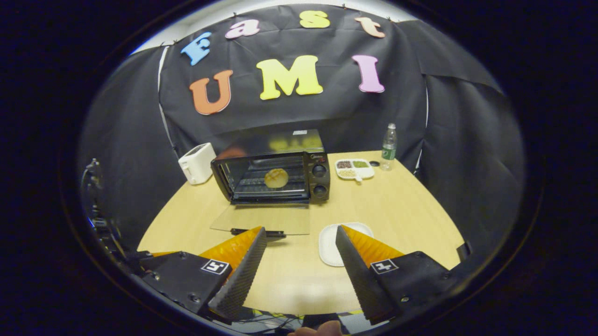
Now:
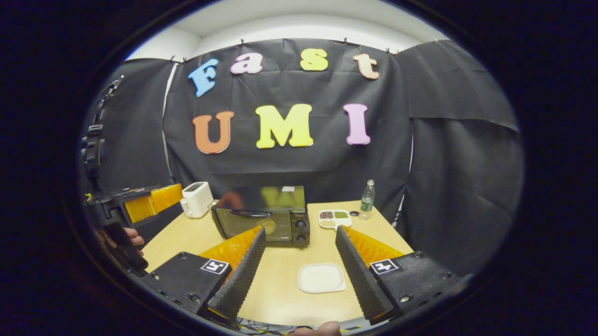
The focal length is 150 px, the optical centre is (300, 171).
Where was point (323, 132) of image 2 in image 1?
[333, 80]
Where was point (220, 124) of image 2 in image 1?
[219, 84]
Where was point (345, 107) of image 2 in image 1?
[354, 57]
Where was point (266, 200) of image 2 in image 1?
[275, 148]
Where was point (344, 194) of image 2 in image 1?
[361, 144]
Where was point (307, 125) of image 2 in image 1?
[314, 74]
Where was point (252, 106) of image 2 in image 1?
[252, 62]
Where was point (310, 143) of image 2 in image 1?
[319, 90]
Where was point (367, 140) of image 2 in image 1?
[381, 88]
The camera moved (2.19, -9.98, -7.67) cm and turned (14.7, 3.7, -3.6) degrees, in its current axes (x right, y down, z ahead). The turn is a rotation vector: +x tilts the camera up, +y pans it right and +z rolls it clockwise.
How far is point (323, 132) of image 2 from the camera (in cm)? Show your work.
In image 1: (333, 80)
Lens distortion: too large to triangulate
Estimated depth ≈ 88.9 cm
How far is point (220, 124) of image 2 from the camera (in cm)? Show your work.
In image 1: (219, 84)
Lens distortion: too large to triangulate
Estimated depth ≈ 81.6 cm
